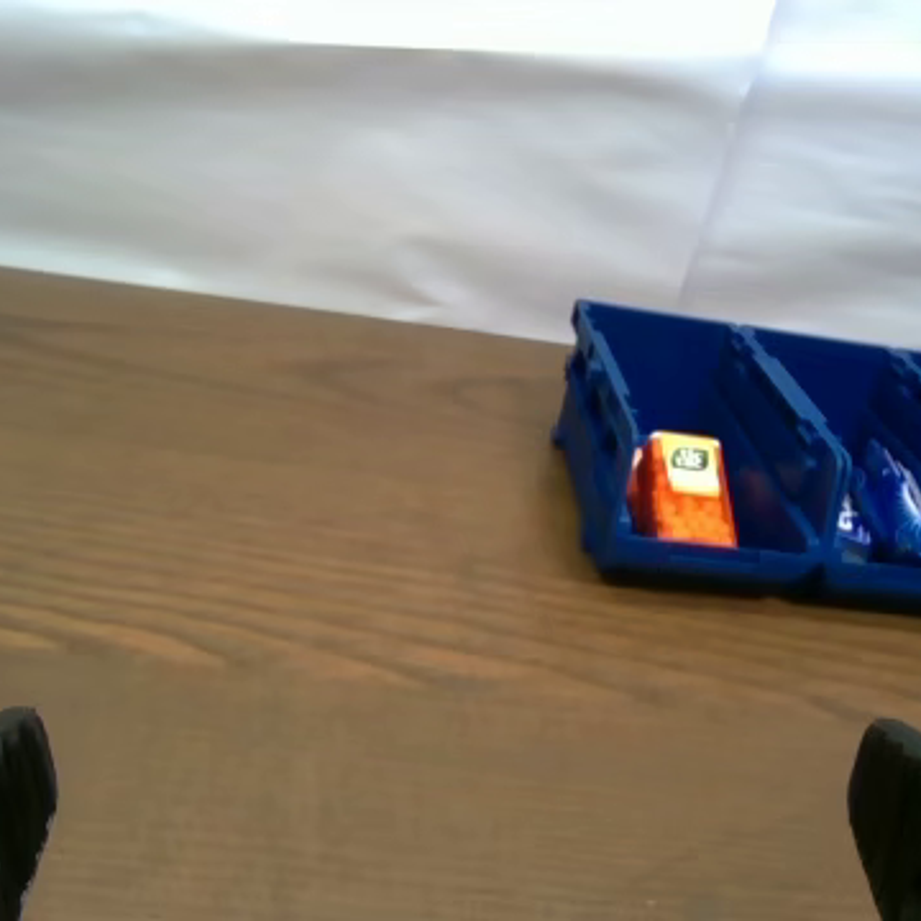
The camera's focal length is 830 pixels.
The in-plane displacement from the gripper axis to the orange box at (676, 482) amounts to 9.6 centimeters to the right and 10.9 centimeters down.
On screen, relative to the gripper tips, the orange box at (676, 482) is higher.
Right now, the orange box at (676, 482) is 31.7 centimeters from the gripper tips.
